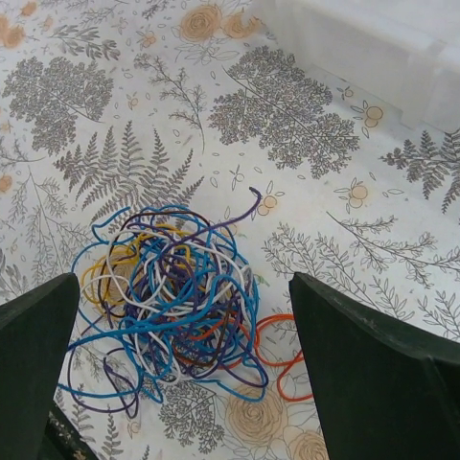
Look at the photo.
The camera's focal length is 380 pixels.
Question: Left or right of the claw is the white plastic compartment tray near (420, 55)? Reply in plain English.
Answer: Hmm, right.

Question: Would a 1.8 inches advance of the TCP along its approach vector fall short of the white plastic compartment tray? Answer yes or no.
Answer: Yes

